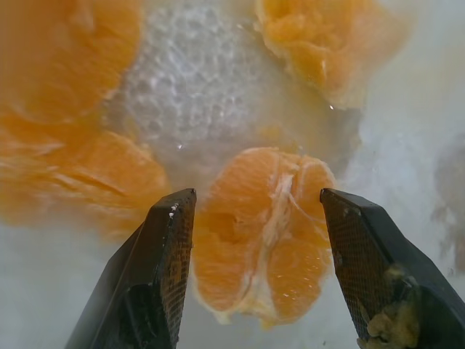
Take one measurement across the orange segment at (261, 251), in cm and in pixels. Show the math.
True span ≈ 6.3 cm
Endpoints: (256, 315), (270, 147)
Span in the image = √((270 - 256)² + (315 - 147)²) = 169 px
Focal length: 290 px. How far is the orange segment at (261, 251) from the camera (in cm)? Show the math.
Depth = focal length · true span / span in the image = 290 · 6.3 / 169 = 10.8 cm
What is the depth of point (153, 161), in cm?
9.8
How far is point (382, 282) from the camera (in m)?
0.065
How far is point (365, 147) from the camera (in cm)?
12.4
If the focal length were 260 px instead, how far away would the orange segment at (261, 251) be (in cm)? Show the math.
Depth = focal length · true span / span in the image = 260 · 6.3 / 169 = 9.7 cm
